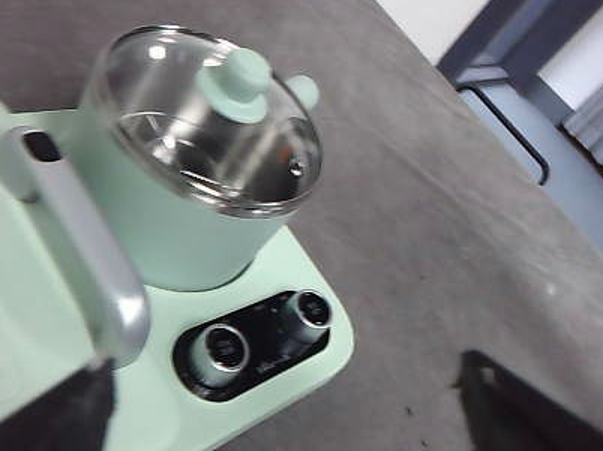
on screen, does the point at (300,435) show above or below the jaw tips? below
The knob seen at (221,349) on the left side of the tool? yep
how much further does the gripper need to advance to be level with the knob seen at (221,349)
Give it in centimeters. 24.2
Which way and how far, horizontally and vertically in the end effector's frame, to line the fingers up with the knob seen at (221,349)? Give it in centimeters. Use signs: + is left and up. [+4.0, -14.6]
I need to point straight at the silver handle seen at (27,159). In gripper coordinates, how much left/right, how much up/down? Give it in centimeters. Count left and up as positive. [+13.5, -2.7]
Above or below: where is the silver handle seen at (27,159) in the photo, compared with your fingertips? above
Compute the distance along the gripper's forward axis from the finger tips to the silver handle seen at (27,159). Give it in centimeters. 23.4
